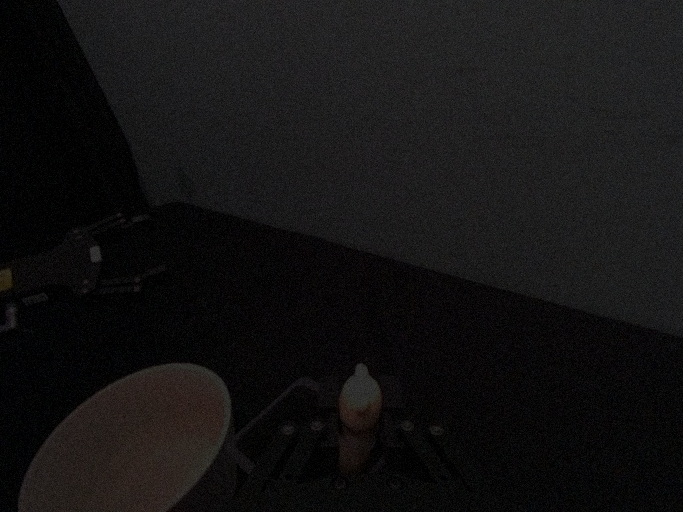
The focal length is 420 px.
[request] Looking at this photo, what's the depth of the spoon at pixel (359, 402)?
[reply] approximately 140 mm
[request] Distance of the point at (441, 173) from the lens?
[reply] approximately 430 mm
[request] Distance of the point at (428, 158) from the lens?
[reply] approximately 431 mm
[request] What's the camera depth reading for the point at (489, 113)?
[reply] approximately 367 mm
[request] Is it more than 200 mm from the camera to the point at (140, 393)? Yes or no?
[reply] yes
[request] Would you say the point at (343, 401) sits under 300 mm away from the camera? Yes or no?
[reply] yes
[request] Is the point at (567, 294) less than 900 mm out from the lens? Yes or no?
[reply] yes
